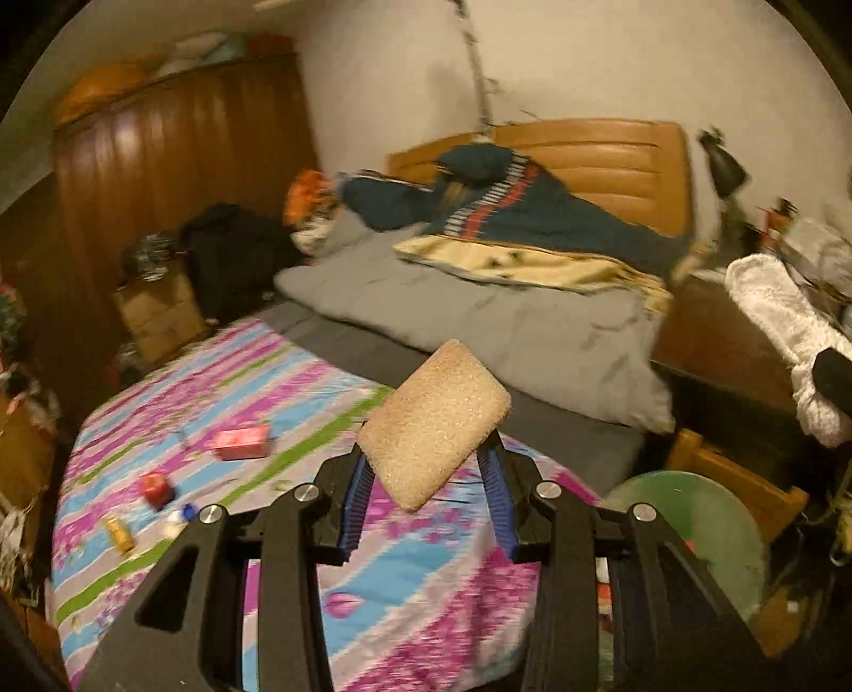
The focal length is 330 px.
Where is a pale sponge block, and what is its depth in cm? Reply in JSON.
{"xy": [451, 404], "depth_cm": 10.0}
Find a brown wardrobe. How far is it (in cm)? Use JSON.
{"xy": [199, 138], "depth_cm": 137.7}
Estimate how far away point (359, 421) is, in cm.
59.3
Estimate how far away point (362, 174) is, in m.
1.377
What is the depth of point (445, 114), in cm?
124.7
